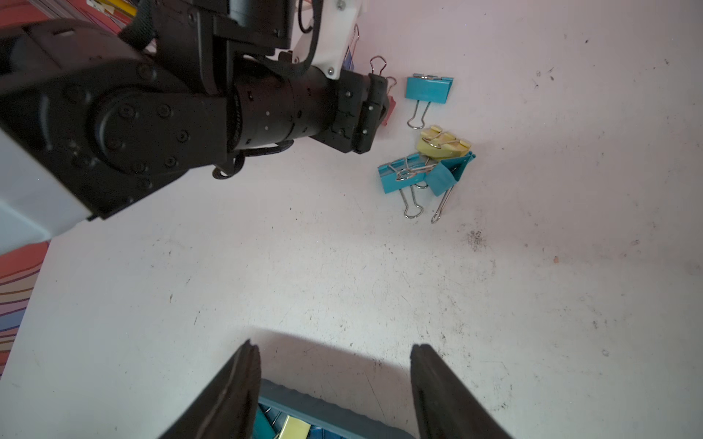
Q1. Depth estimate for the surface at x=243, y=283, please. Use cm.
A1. Estimated at 32.1 cm.

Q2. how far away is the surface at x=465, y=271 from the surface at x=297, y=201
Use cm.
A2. It comes to 21.5 cm.

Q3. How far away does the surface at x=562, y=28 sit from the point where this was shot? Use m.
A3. It's about 0.299 m away.

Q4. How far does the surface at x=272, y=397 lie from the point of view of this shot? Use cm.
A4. Around 22.8 cm.

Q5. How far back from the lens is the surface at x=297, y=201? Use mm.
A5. The camera is 331 mm from the surface at x=297, y=201.

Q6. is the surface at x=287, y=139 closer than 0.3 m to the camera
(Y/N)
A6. Y

